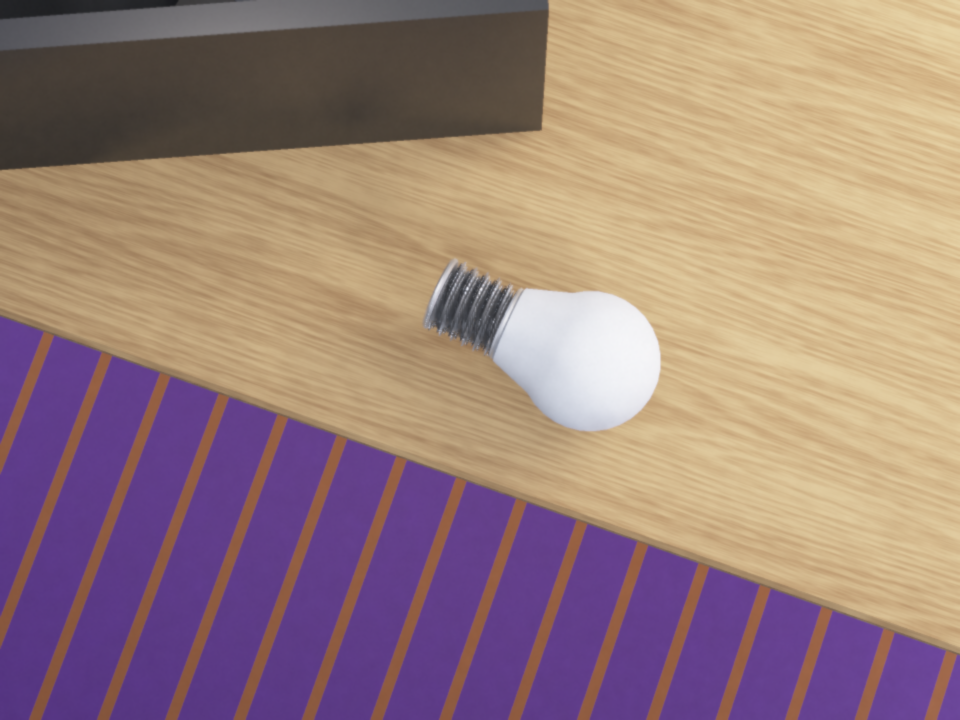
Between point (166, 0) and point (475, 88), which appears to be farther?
point (166, 0)

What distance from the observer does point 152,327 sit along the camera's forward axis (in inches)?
20.28

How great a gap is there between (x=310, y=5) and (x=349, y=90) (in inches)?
2.31

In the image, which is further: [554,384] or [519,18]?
[554,384]

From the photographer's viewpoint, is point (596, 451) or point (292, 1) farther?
point (596, 451)

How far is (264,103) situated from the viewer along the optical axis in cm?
46.7

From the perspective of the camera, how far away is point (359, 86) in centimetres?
45.6

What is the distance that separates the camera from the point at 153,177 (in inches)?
20.53

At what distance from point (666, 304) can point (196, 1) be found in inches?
7.68

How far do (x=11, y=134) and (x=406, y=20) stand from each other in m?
0.15

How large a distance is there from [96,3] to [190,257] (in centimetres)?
9.0

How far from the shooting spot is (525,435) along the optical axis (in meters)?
0.51

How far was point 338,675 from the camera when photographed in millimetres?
1295

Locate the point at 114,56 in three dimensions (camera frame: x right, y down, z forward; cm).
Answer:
(-10.1, -8.4, 41.4)

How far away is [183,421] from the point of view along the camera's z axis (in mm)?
1324

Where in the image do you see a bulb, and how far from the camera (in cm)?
(554,345), 46.9 cm

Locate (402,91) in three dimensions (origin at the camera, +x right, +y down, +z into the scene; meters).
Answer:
(-0.024, -0.083, 0.464)

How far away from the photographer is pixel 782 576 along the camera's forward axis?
50.0 centimetres
